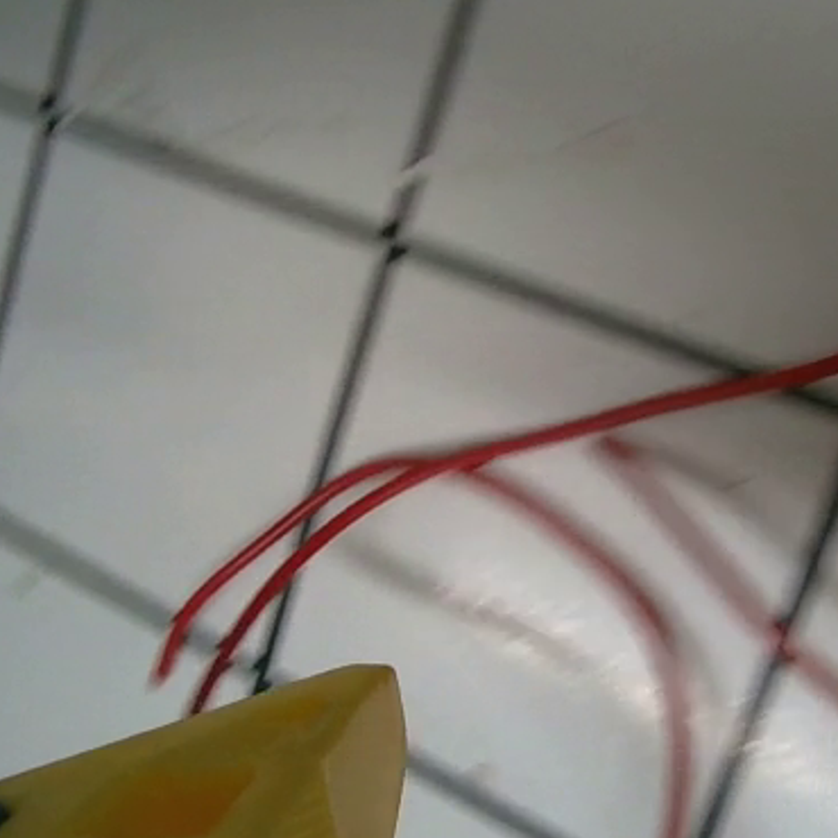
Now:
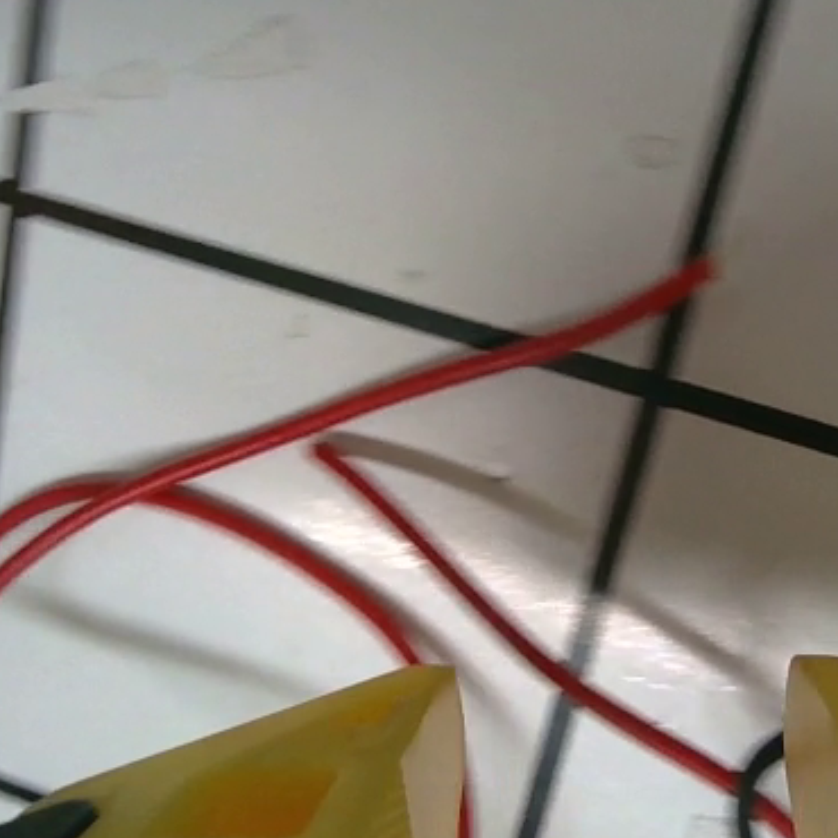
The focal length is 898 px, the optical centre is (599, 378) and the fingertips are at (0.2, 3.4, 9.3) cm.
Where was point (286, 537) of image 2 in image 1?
[560, 515]
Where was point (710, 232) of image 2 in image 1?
out of view
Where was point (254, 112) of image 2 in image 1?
[582, 189]
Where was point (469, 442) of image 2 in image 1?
[718, 449]
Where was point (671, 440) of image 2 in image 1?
out of view
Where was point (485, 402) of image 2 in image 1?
[734, 418]
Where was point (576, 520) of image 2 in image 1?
[798, 520]
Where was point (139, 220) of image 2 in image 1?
[484, 265]
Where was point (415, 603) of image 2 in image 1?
[660, 576]
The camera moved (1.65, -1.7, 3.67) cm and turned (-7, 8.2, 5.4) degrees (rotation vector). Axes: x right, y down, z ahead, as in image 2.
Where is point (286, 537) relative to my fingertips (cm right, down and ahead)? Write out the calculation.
Match in image 1: (560, 515)
Lens distortion: small
Without the rotation = (560, 515) rotated by (7, -8.2, -5.4) degrees = (439, 415)
Shift in x = 439 - 286 = 153 px
Pixels from centre = 439 - 599 = -160 px
Depth = (focal length * move right - pixels from centre * move ahead) / shift = (898 * 1.65 - (-160) * 3.67) / 153 = (1481.7 - (-587.2)) / 153 = 2068.9 / 153 = 13.5 cm
Right of the camera = (x - centre x) * depth / focal length = (286 - 599) * 13.5 / 898 = -4.7 cm
Down from the camera = (y - centre y) * depth / focal length = (537 - 378) * 13.5 / 898 = 2.4 cm
Offset = (right, down, depth) - fingertips = (-4.7, 2.4, 13.5) - (0.2, 3.4, 9.3) = (-4.9, -1.0, 4.2) cm
Would the fingertips close on that exact spot? no
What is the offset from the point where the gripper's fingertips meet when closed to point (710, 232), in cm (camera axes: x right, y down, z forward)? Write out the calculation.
Match in image 1: out of view, so can't triangulate
Estimated depth: about 11.6 cm
Right of the camera = (x - centre x) * depth / focal length = (710 - 599) * 11.6 / 898 = 1.4 cm
Down from the camera = (y - centre y) * depth / focal length = (232 - 378) * 11.6 / 898 = -1.9 cm
Offset = (right, down, depth) - fingertips = (1.4, -1.9, 11.6) - (0.2, 3.4, 9.3) = (1.2, -5.3, 2.3) cm
Would the fingertips close on that exact spot? no
